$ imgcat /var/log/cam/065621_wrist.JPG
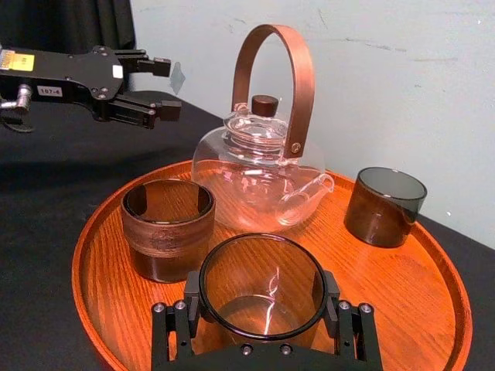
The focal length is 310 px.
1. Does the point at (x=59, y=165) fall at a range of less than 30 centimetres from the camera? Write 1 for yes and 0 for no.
0
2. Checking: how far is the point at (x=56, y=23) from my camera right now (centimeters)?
around 80.1 centimetres
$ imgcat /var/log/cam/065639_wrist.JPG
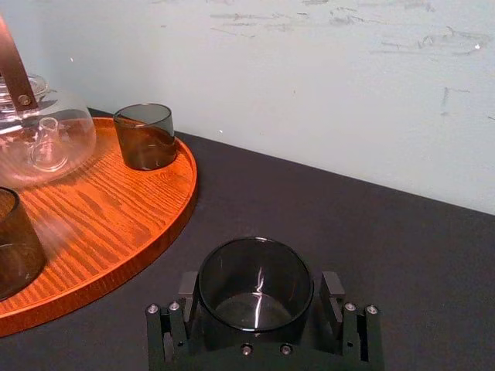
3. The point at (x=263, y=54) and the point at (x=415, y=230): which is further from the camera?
the point at (x=263, y=54)
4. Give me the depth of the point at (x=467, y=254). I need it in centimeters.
around 26.7 centimetres
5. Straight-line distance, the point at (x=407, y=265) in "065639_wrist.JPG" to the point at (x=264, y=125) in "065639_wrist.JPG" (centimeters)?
around 23.5 centimetres
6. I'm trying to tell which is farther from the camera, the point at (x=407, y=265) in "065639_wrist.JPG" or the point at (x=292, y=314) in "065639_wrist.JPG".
the point at (x=407, y=265) in "065639_wrist.JPG"
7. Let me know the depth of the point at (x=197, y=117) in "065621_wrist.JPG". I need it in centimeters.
around 62.5 centimetres
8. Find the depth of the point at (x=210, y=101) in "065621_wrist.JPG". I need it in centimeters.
around 66.0 centimetres
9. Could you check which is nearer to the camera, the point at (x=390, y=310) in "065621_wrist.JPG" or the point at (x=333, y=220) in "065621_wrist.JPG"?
the point at (x=390, y=310) in "065621_wrist.JPG"
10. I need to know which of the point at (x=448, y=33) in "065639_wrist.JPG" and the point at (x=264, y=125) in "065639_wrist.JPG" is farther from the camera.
the point at (x=264, y=125) in "065639_wrist.JPG"
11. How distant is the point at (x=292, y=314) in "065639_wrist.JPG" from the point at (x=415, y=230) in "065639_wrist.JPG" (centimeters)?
around 17.0 centimetres
